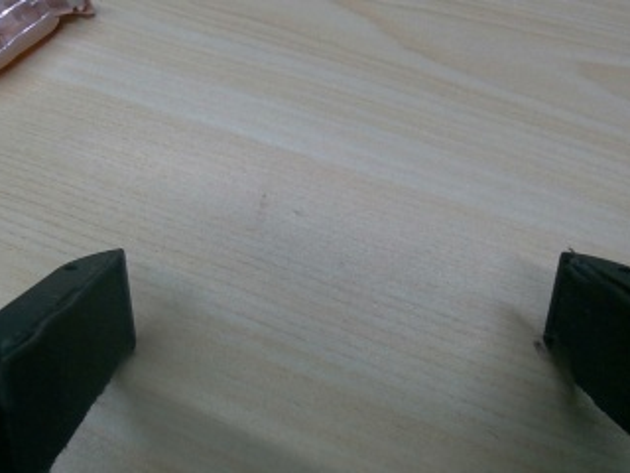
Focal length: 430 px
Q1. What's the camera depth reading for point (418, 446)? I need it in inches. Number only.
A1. 3.6

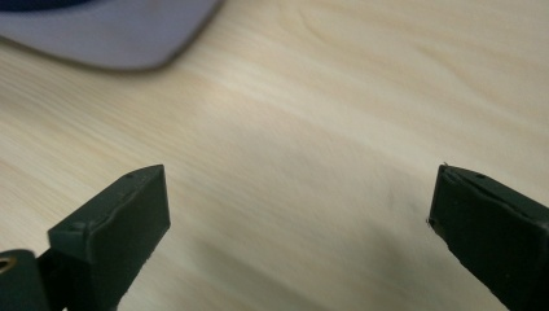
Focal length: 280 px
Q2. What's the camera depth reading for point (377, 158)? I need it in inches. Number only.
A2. 6.0

